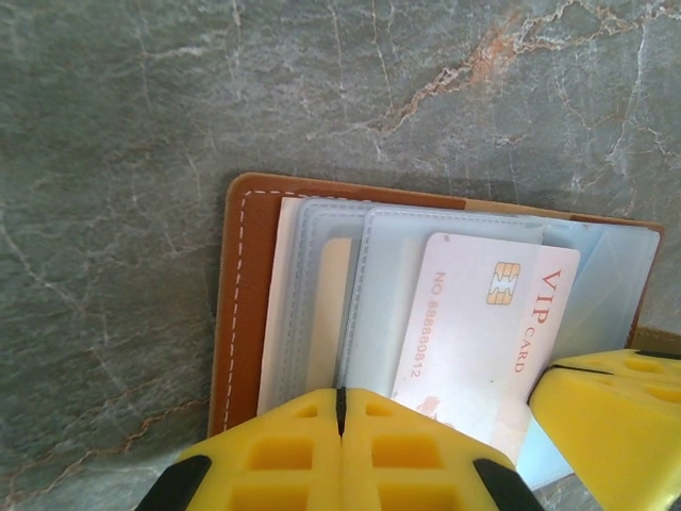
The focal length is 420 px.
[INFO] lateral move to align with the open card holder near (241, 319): 2.0cm left.
